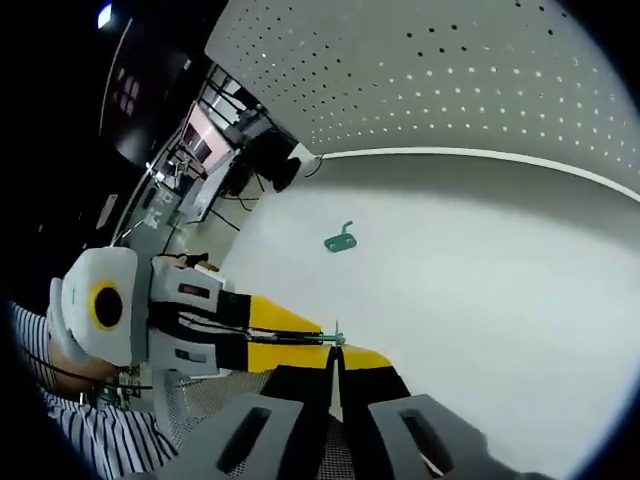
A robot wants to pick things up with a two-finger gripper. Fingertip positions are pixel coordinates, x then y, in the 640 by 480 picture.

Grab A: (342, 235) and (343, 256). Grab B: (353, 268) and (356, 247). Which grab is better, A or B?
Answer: A

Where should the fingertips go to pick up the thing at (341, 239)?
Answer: [[334, 263], [339, 232]]

